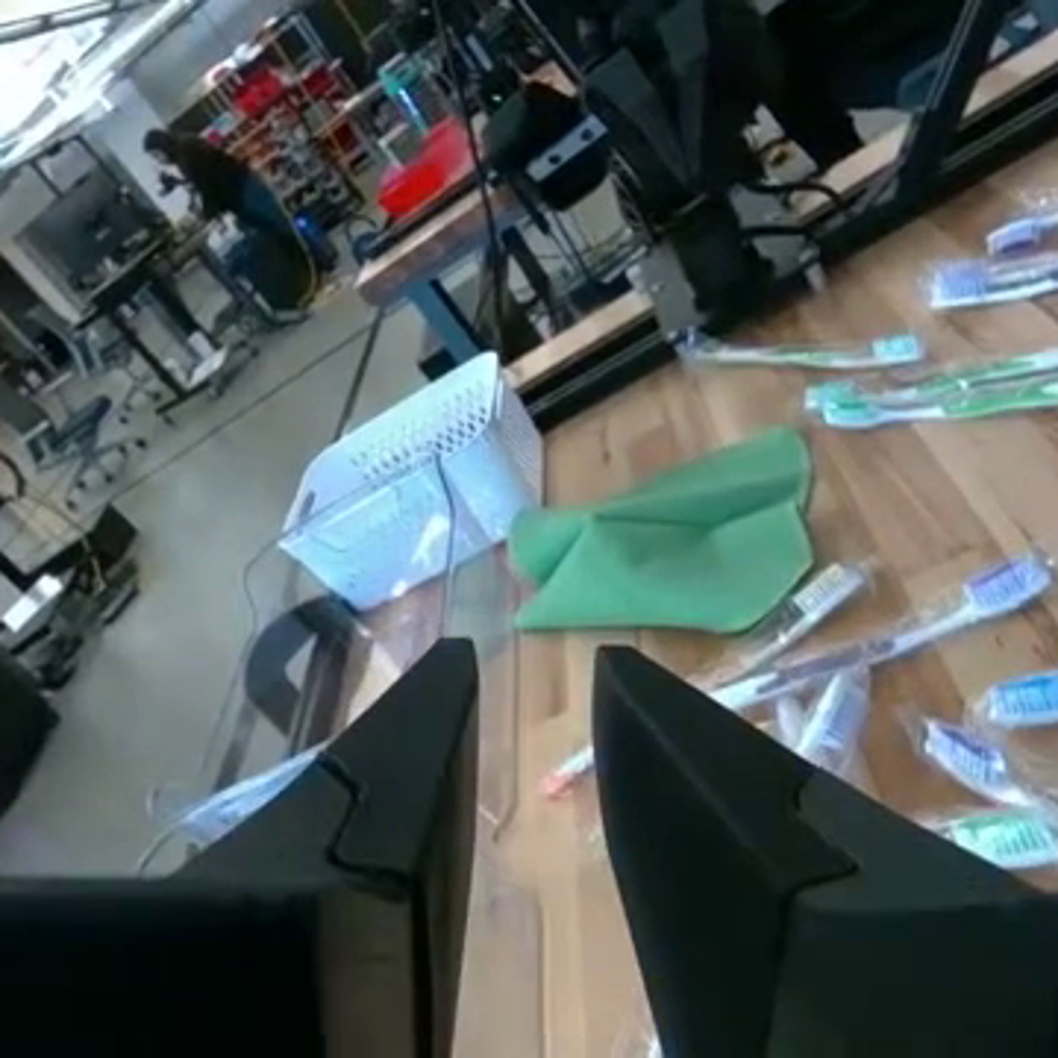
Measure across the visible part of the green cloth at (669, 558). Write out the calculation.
Physical size ≈ 18.4 cm
Endpoints: (521, 609), (800, 515)
Apparent size = √((800 - 521)² + (609 - 515)²) = 294 px
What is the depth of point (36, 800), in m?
3.362
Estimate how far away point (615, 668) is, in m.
0.096
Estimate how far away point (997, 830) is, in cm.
32.7
